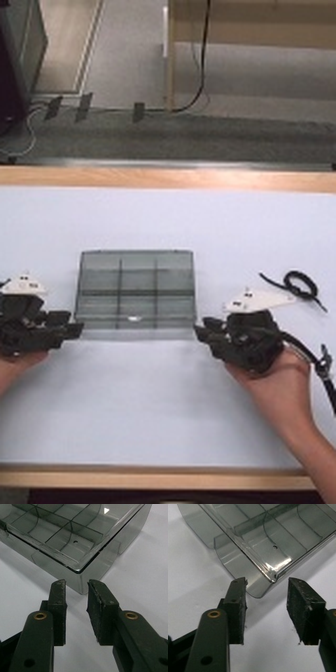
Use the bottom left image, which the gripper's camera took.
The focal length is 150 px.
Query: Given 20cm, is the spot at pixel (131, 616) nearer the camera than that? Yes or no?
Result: yes
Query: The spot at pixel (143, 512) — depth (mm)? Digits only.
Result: 153
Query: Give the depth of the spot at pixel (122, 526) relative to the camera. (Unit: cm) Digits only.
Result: 12.7
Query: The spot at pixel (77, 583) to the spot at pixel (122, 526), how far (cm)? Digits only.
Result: 6.0
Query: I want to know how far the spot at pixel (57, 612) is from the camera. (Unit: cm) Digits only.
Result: 7.3
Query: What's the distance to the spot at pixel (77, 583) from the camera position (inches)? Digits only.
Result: 4.6
